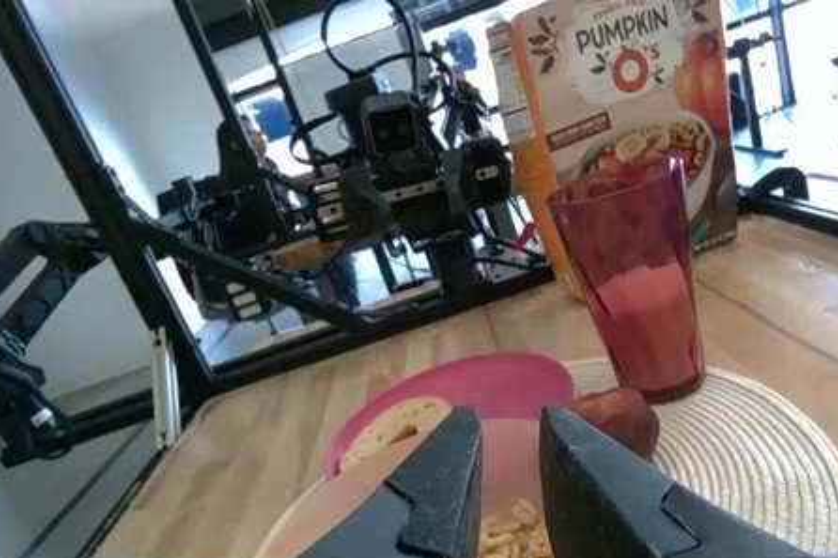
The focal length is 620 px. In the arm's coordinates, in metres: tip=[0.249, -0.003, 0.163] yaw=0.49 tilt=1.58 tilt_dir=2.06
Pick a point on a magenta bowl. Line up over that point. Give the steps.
Magenta bowl: pixel (510, 384)
Where the gripper would land: below the image
Offset right in the image: about -0.035 m
Offset up in the image: about 0.376 m
Image right, in the arm's axes = (cos(yaw), sin(yaw)) = (cos(0.49), sin(0.49)) = (0.882, 0.471)
Image up, in the arm's axes = (-sin(yaw), cos(yaw)) = (-0.471, 0.882)
Move = offset right * image right + offset up * image up = -0.035 * (0.882, 0.471) + 0.376 * (-0.471, 0.882) = (-0.208, 0.315) m
Target = tip + move = (0.249, -0.003) + (-0.208, 0.315) = (0.041, 0.312) m
Distance to move = sqrt((-0.208)^2 + 0.315^2) = 0.377 m
Lined up before the move (within 0.02 m)? 0.377 >= 0.02, so no
